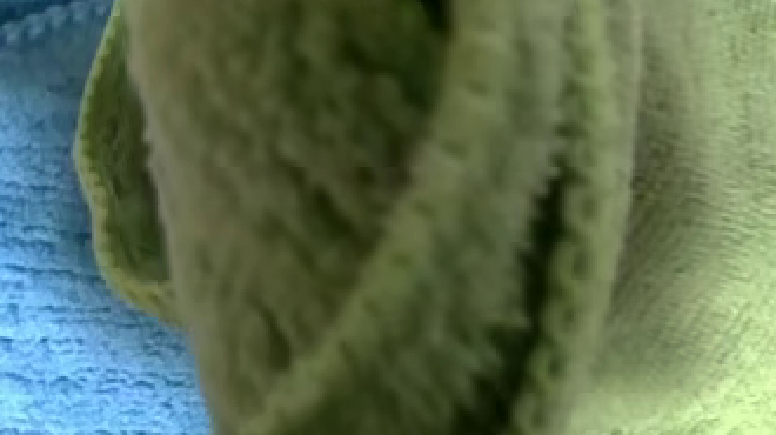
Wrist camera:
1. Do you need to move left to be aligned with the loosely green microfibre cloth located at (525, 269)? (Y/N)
N
